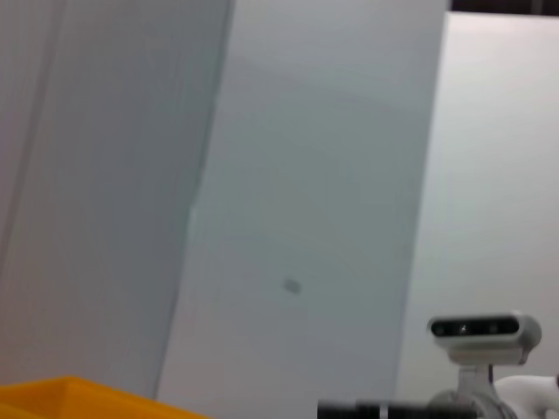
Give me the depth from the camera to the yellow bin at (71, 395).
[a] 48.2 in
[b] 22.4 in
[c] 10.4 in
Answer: [b]
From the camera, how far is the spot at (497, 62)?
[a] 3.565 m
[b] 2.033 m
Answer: [b]
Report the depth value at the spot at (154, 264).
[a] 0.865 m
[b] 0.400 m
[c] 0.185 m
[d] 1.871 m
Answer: [a]
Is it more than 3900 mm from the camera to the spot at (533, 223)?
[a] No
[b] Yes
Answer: [a]
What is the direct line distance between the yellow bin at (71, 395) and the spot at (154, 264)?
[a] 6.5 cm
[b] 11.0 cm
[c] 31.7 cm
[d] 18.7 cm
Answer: [c]
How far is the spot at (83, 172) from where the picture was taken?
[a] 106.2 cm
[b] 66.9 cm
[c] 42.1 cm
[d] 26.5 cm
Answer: [b]
